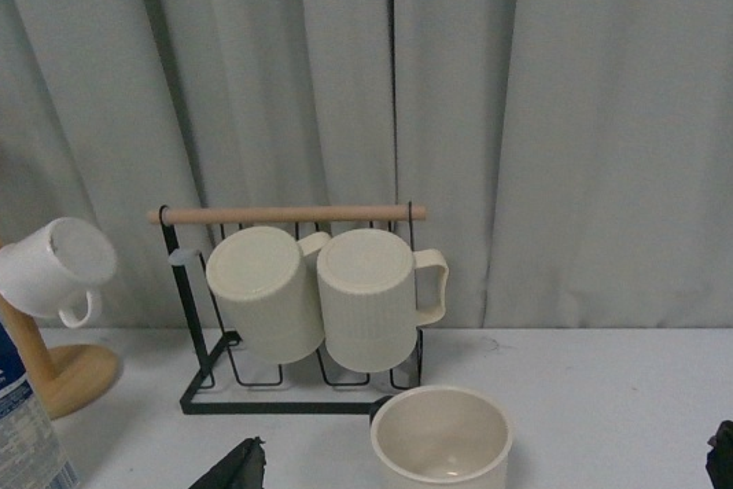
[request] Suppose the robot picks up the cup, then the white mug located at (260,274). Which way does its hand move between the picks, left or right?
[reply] left
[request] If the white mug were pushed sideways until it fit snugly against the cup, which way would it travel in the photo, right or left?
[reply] right
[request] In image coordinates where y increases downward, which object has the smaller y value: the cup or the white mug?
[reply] the white mug
